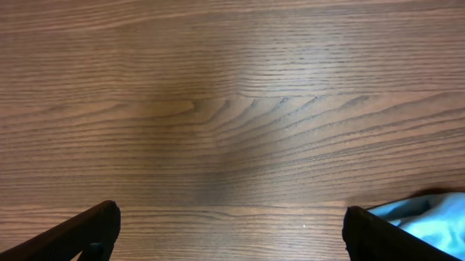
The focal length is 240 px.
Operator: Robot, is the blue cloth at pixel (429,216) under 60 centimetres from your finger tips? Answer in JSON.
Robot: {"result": true}
